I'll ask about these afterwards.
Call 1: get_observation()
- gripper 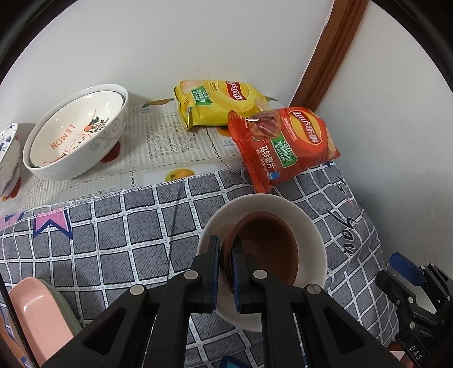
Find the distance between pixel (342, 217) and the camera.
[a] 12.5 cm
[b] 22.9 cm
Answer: [b]
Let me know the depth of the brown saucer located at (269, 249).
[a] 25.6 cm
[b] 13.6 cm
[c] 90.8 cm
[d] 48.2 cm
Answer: [b]
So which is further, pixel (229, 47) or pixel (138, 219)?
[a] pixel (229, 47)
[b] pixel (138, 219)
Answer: [a]
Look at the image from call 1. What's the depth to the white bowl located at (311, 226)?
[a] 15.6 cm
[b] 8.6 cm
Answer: [a]
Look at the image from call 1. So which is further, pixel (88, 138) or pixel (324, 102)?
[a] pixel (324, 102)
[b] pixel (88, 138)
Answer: [a]
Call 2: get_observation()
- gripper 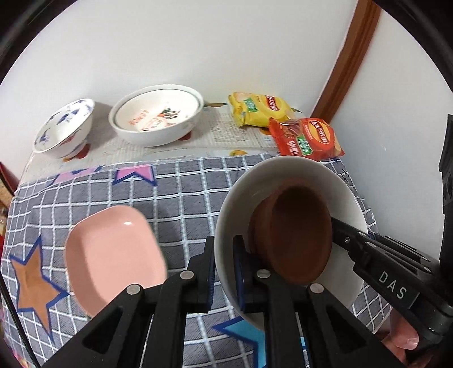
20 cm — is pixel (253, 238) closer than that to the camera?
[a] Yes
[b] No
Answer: [a]
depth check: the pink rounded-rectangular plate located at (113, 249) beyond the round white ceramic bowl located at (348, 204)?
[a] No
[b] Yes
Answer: [b]
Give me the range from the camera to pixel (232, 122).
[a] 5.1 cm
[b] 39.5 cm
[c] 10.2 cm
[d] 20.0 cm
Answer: [b]
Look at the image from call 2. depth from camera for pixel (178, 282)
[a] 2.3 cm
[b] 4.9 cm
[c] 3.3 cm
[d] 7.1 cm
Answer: [d]
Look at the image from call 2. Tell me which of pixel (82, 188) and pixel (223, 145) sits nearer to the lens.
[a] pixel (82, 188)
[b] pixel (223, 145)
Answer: [a]
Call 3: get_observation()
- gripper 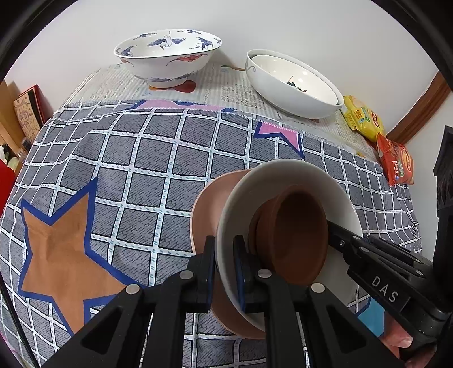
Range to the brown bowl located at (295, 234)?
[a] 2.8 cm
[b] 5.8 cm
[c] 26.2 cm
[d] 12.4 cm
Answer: [d]
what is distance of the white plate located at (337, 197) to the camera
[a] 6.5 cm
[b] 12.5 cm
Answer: [b]
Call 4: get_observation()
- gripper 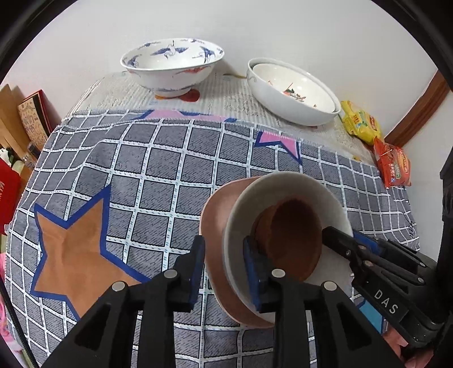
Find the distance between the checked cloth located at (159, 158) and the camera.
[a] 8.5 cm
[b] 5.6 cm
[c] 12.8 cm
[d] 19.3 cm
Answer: [d]
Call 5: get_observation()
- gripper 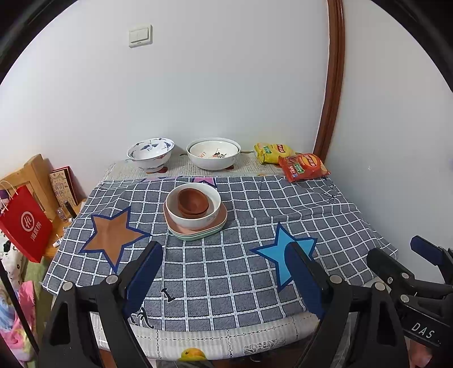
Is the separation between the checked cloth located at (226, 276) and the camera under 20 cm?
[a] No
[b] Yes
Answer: [a]
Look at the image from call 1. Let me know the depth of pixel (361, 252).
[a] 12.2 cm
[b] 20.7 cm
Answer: [b]
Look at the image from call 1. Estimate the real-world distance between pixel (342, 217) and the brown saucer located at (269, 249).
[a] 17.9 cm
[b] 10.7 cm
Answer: [a]
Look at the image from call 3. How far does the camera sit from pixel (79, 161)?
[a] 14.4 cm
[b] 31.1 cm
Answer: [a]
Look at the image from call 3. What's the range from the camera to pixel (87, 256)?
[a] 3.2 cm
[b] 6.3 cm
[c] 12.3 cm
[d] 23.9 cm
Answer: [c]
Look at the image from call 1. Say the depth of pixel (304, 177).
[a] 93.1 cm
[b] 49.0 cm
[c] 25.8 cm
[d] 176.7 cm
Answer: [c]
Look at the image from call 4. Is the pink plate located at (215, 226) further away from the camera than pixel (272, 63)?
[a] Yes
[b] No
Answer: [b]
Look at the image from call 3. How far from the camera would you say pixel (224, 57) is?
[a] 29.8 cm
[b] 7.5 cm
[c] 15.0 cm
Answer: [a]
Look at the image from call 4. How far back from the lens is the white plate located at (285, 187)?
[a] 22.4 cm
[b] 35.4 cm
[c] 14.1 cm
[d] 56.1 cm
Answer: [c]
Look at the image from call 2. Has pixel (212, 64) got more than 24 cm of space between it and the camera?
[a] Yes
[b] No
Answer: [a]
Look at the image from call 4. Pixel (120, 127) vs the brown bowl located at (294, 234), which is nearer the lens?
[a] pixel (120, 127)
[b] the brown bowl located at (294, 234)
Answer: [b]
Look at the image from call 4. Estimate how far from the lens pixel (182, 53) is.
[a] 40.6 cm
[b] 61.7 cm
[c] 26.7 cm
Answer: [c]
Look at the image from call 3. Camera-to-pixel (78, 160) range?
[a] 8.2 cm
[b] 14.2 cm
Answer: [b]
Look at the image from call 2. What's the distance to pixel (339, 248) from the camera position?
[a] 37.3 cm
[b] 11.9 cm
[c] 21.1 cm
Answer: [b]
